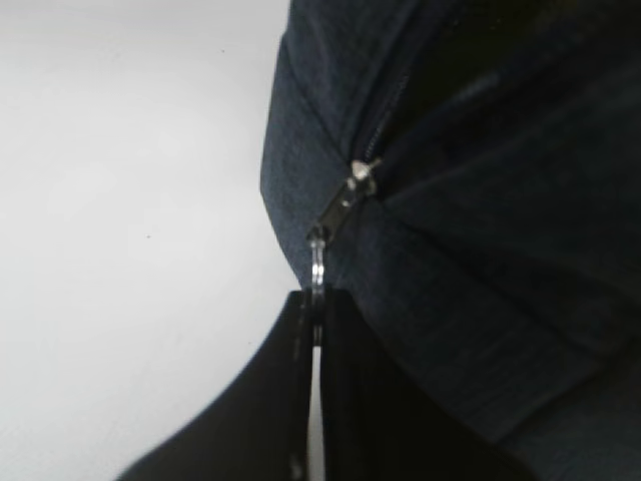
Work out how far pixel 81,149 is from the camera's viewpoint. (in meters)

It's about 0.229 meters away.

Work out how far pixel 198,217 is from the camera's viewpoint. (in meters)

It's about 0.209 meters away.

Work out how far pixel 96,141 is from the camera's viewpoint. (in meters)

It's about 0.233 meters away.

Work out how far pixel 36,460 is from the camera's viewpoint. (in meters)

It's about 0.150 meters away.

